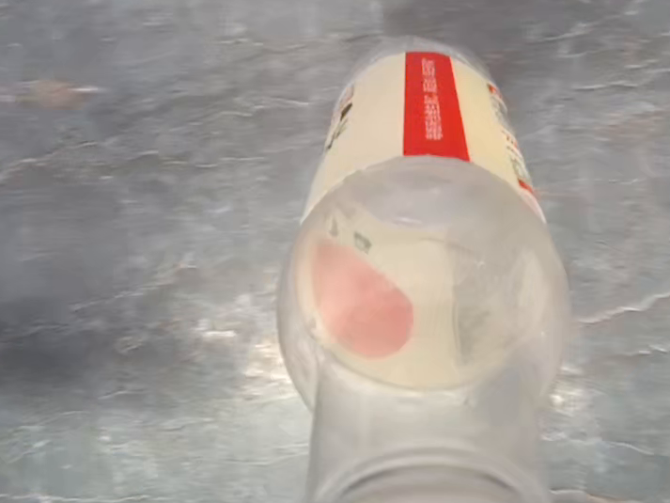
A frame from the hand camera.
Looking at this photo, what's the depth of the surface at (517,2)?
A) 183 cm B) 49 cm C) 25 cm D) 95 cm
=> C)
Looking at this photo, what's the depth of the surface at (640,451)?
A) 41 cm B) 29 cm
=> B)
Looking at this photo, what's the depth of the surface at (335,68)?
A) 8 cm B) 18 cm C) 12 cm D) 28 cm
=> D)
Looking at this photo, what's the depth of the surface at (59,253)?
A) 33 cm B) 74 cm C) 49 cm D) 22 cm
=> A)
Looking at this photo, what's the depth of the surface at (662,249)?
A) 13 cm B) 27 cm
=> B)
